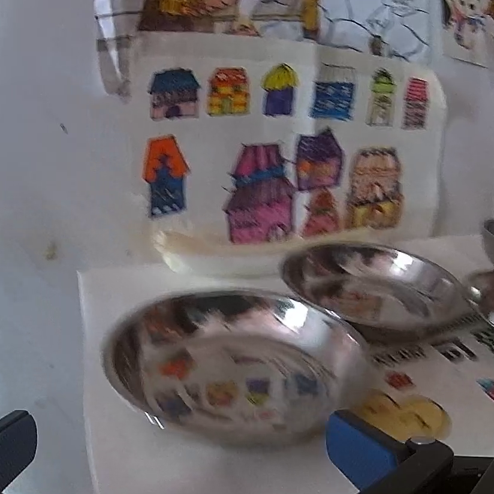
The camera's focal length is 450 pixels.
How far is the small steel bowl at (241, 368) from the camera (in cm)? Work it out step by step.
Actual size: about 15.5 cm
Edge pixels: (103, 367), (371, 367)
Apparent size = 371 - 103 = 268 px
Distance = focal length * actual size / apparent size = 450 * 15.5 / 268 = 26.0 cm
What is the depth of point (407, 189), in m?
0.474
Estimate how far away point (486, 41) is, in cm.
40.0
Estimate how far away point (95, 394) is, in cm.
28.4
